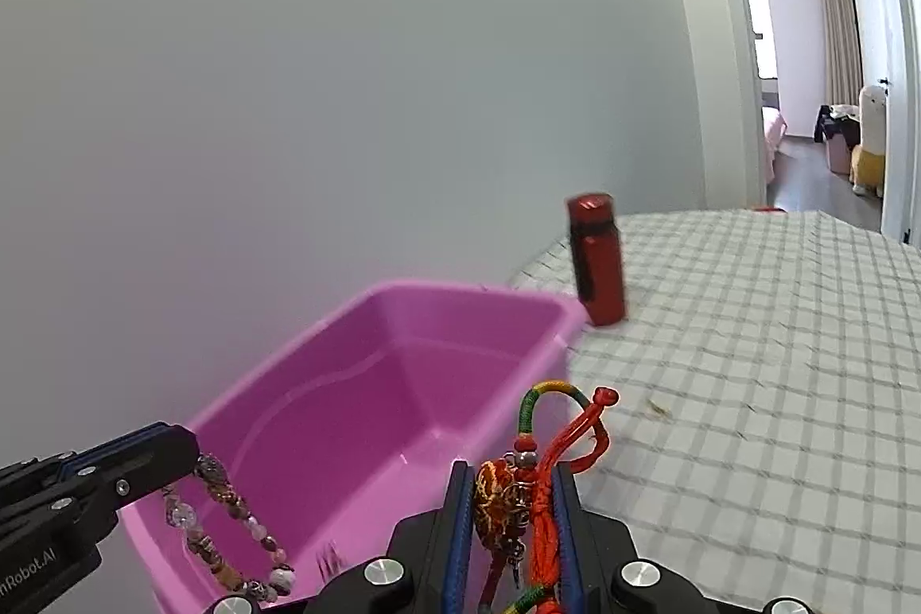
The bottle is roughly 6.9 cm across.
